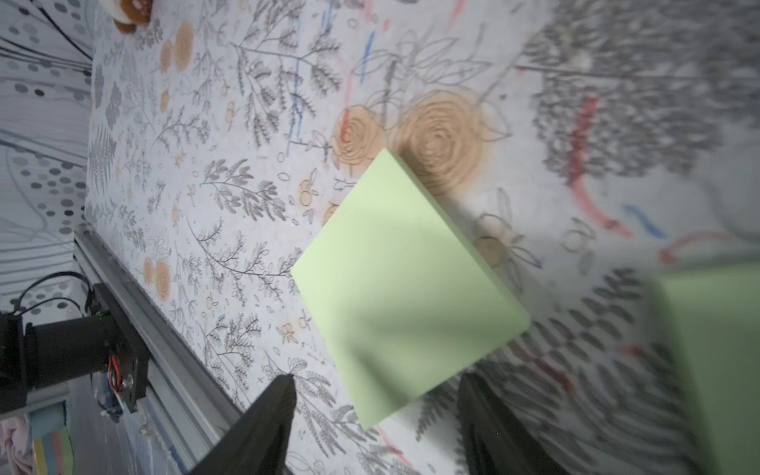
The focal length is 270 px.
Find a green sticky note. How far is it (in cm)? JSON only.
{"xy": [407, 284], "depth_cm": 9.6}
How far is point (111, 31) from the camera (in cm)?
36.1
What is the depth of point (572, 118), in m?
0.081
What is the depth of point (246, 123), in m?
0.179
